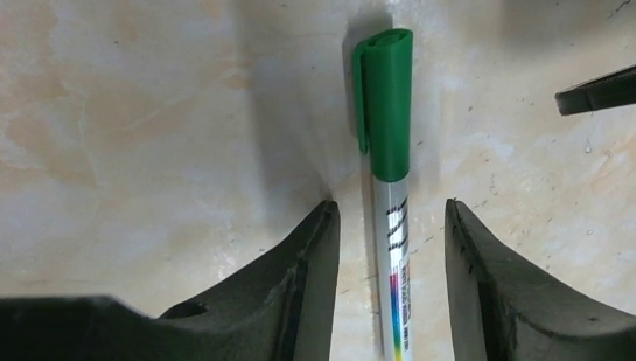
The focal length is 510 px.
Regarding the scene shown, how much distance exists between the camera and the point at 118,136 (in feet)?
0.414

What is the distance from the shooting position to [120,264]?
148 mm

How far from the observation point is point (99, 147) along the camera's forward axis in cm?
12.7

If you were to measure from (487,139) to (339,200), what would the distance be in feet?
0.166

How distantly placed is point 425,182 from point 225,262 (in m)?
0.065

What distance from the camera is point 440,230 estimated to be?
0.567ft

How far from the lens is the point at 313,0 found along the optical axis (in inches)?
4.64

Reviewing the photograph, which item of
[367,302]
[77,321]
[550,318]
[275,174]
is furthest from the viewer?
[367,302]

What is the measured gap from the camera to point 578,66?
0.482 feet

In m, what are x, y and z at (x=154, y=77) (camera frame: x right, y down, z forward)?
(-0.037, -0.024, 0.120)

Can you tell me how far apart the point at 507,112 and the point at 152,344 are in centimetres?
13.2

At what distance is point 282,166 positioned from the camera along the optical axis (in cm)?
14.2

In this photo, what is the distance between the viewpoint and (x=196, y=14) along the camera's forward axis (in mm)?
114

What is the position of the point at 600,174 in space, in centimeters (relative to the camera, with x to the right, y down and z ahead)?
(10.7, -0.2, 17.9)

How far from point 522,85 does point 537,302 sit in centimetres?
9.6

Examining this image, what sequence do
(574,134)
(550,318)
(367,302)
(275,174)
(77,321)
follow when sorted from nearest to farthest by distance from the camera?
(77,321) → (550,318) → (275,174) → (574,134) → (367,302)

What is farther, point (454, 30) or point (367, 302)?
point (367, 302)

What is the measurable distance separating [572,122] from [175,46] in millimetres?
126

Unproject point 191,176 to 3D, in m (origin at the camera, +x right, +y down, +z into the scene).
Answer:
(-0.032, -0.001, 0.137)

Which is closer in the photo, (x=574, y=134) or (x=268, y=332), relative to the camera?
(x=268, y=332)

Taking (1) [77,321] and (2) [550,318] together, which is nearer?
(1) [77,321]

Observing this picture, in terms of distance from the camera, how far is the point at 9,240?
0.135 metres

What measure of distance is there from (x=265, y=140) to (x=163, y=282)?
5.3 centimetres
